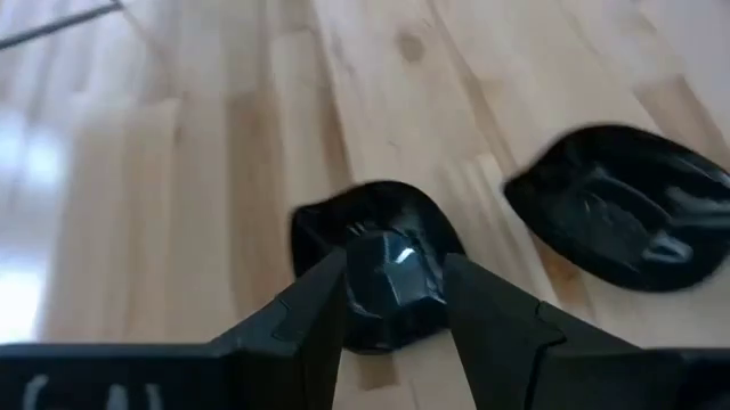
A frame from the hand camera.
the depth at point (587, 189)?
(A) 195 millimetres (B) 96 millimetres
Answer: A
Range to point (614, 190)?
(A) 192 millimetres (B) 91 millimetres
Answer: A
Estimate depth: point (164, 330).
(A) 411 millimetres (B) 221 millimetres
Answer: B
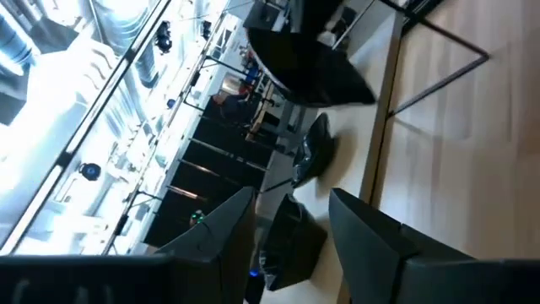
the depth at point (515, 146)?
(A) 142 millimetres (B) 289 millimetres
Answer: B
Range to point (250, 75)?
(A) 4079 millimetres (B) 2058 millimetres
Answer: A
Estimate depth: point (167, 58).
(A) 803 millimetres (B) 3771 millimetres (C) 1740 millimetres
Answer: B
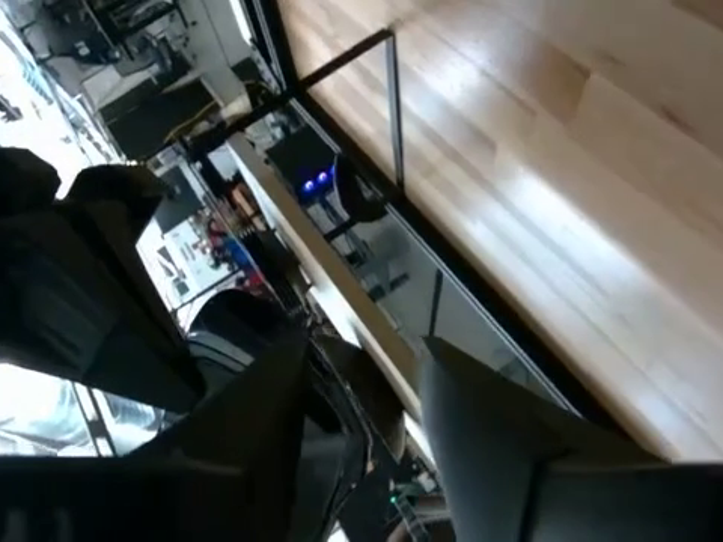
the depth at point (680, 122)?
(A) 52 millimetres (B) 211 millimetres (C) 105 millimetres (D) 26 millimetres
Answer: B
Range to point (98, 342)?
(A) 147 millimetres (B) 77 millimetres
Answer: A
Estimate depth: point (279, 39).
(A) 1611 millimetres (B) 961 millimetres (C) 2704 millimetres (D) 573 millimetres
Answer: D
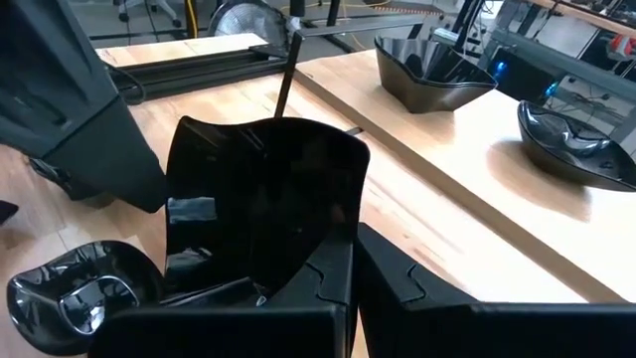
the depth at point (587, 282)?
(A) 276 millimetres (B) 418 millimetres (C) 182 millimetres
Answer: C
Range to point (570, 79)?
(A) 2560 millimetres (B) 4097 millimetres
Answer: A
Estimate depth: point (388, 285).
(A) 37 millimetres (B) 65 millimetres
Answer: B
